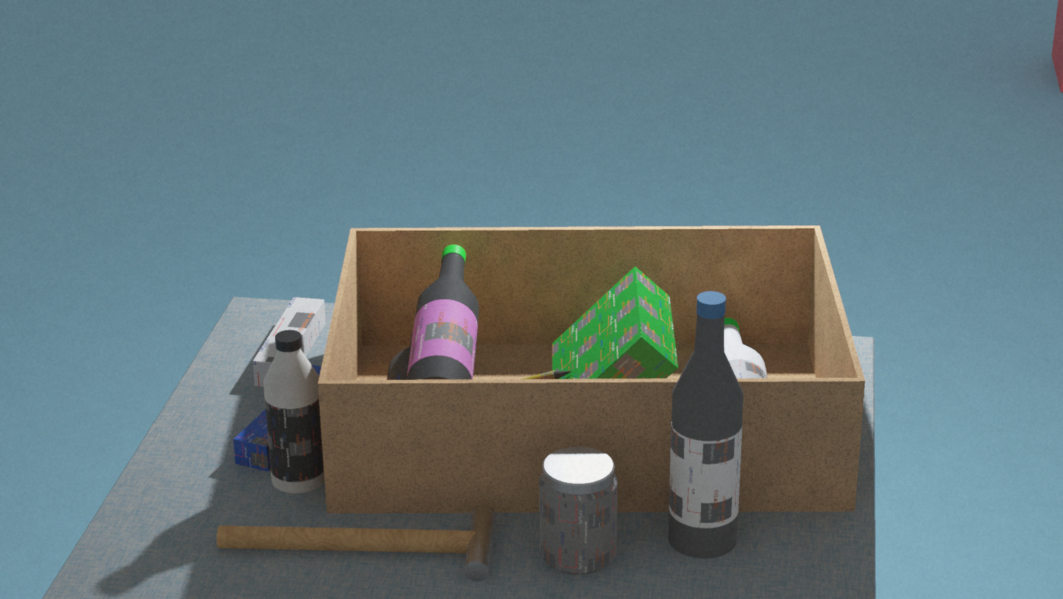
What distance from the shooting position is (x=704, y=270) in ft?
8.20

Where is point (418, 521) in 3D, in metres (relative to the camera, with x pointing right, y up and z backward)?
(-0.127, -0.251, -2.188)

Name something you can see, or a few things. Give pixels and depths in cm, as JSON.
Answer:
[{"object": "bottle", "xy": [705, 442], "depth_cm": 205.1}, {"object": "box", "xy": [621, 335], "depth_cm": 230.1}]

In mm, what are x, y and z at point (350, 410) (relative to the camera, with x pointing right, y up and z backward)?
(-200, -123, -2143)

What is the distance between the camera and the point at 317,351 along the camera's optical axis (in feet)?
8.35

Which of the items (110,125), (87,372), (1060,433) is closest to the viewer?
(1060,433)

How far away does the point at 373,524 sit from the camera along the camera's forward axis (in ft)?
7.17

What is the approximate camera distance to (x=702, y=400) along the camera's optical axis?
2034 millimetres

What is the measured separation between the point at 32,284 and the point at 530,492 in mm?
2318

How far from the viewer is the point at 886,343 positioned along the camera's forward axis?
3947 millimetres

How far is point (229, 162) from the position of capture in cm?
481.3

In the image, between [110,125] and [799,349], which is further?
[110,125]

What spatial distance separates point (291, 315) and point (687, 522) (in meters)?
0.70

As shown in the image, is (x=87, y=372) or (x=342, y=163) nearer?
(x=87, y=372)

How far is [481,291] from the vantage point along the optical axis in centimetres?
251.5

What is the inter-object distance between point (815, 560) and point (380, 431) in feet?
1.64

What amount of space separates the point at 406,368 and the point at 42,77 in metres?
3.31

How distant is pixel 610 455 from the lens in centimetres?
216.7
